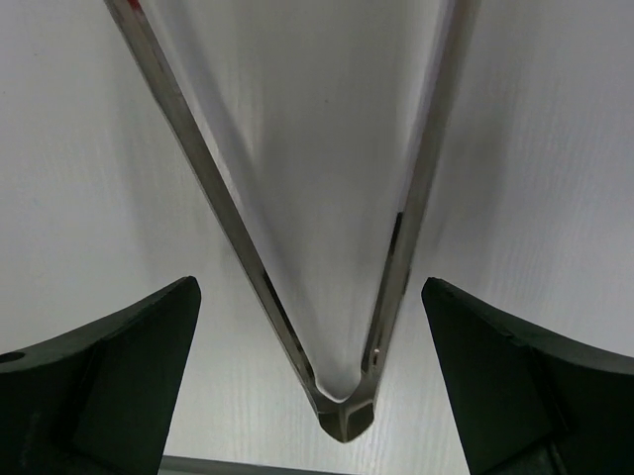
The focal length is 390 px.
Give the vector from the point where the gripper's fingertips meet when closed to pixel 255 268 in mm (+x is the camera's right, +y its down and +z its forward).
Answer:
(-25, -7, 16)

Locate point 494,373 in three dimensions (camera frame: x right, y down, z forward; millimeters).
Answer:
(43, 32, 94)

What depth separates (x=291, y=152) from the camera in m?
0.15

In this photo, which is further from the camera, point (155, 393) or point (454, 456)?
point (454, 456)

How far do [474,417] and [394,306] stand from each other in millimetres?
65

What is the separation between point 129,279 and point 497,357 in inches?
6.00

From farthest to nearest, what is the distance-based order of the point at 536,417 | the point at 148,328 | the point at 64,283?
the point at 64,283 > the point at 148,328 > the point at 536,417

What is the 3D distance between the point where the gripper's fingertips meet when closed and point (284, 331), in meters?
0.04

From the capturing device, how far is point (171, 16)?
0.434ft

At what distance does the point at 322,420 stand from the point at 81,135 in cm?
16.9

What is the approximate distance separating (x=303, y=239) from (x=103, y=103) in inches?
3.65

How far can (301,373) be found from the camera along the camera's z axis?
7.26 inches

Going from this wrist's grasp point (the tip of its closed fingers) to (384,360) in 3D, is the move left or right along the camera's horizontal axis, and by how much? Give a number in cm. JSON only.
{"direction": "right", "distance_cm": 3.2}

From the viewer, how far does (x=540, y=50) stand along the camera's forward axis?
0.416 ft

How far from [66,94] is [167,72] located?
42 millimetres

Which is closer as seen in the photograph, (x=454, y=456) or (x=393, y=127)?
(x=393, y=127)

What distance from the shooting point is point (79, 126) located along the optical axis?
14.9cm

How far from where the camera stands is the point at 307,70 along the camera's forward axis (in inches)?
5.32

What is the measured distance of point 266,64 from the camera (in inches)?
5.34

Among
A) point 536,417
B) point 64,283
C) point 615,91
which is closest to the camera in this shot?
point 536,417

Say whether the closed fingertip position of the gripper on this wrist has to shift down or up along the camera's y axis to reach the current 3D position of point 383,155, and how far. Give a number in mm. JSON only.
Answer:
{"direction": "up", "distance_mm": 51}

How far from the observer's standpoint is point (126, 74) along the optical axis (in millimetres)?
141

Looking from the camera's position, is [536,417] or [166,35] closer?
[536,417]

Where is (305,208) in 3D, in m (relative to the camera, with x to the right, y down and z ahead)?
(-0.005, -0.013, 0.154)

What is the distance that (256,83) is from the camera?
5.44 inches

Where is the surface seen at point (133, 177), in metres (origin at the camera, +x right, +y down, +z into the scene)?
(-0.075, -0.026, 0.155)

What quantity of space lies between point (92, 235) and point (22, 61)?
70mm
